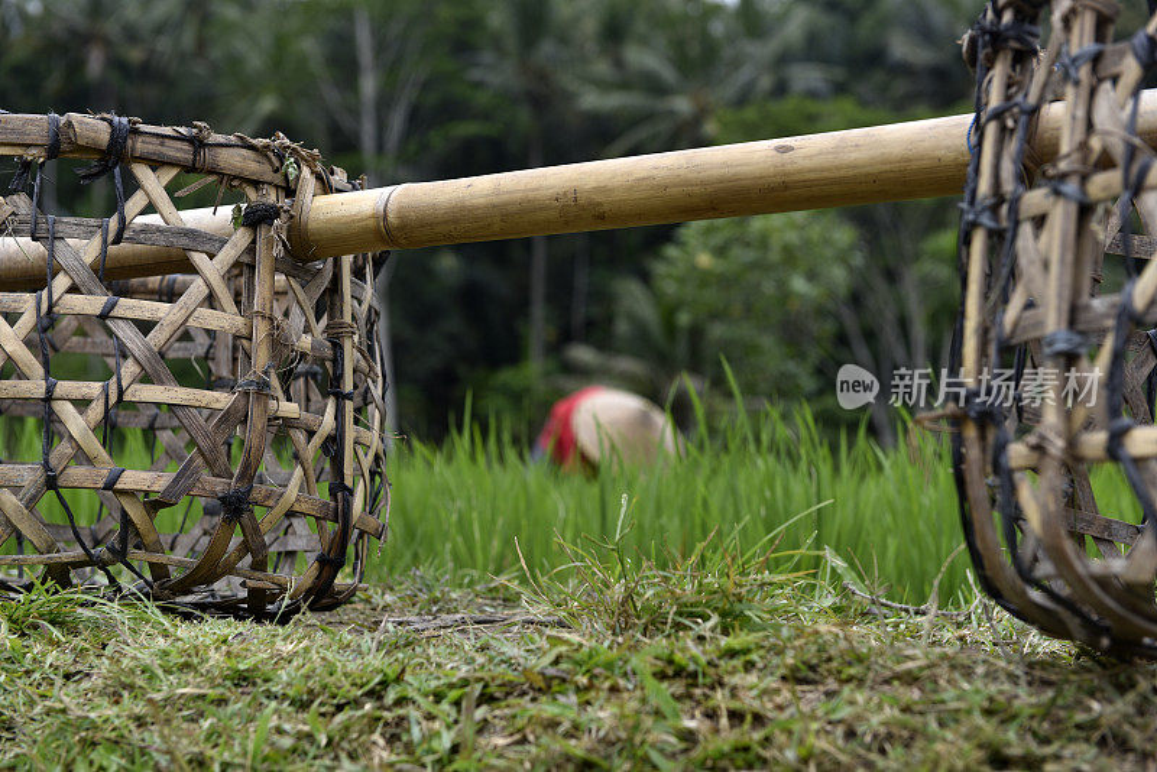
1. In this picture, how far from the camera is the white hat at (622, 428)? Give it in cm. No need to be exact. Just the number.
487
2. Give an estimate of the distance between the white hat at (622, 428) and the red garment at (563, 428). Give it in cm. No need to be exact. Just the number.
22
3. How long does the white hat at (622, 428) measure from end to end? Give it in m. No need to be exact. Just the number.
0.35
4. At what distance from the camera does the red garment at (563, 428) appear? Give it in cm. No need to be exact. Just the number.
497
